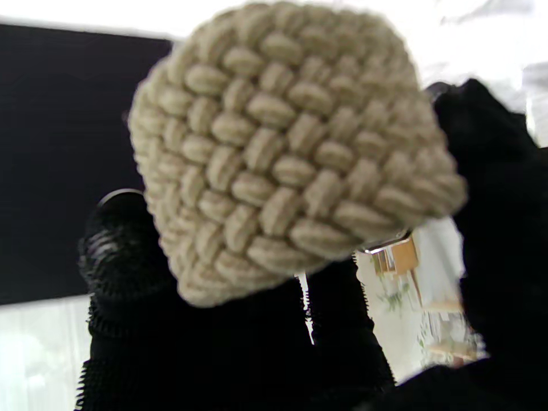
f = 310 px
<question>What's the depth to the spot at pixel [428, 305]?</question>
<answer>~109.4 cm.</answer>
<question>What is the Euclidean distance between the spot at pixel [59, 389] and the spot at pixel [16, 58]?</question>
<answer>~57.3 cm.</answer>
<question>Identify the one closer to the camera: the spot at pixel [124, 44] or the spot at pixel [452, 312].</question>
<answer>The spot at pixel [124, 44].</answer>
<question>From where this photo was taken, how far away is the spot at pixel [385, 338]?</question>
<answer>~92.0 cm.</answer>
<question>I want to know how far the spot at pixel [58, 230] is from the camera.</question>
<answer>~15.9 cm.</answer>
